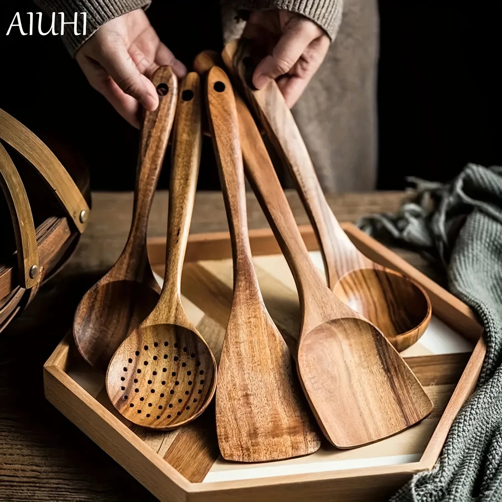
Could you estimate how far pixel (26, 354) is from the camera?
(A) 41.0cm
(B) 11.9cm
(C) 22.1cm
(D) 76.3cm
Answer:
D
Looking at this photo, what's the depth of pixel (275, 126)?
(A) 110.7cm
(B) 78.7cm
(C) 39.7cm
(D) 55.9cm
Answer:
B
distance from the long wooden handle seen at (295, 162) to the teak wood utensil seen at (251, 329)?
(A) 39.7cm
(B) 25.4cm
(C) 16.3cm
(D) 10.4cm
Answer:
C
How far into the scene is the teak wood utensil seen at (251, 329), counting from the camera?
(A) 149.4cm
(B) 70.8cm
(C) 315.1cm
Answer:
B
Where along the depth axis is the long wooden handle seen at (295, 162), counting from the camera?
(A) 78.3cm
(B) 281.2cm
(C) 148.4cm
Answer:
A
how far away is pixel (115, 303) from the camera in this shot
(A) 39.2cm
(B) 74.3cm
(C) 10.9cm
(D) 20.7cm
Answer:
B
